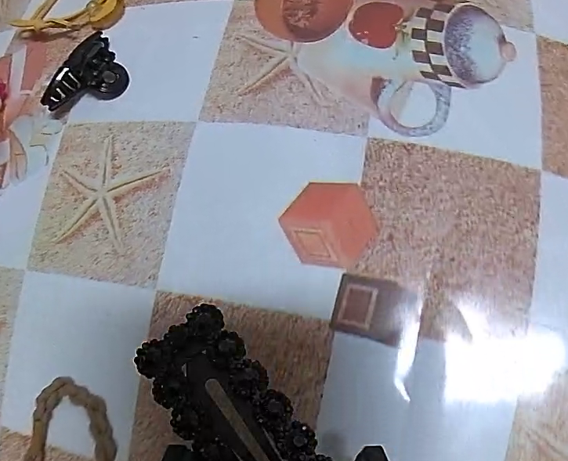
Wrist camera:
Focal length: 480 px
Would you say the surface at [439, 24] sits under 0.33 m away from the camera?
yep
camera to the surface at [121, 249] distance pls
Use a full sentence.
The surface at [121, 249] lies at roughly 0.171 m from the camera.
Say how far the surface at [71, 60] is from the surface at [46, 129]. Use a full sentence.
distance from the surface at [71, 60] to the surface at [46, 129] is roughly 0.034 m
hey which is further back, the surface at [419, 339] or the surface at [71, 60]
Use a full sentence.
Looking at the surface at [419, 339] and the surface at [71, 60], the one further back is the surface at [71, 60].
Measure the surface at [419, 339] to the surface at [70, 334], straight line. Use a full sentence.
Taking depth into account, the surface at [419, 339] and the surface at [70, 334] are 0.125 m apart.
